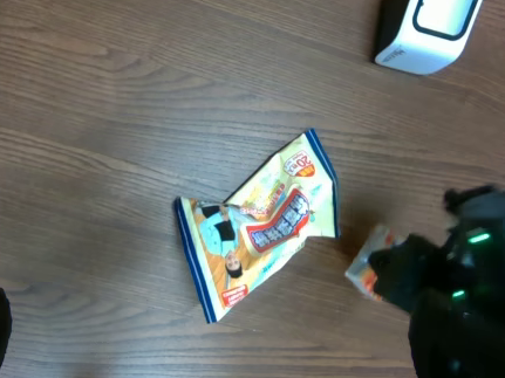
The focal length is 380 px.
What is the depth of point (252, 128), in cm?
47.3
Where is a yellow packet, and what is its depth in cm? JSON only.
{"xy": [245, 233], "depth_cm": 41.9}
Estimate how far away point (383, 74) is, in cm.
50.7
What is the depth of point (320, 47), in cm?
49.3
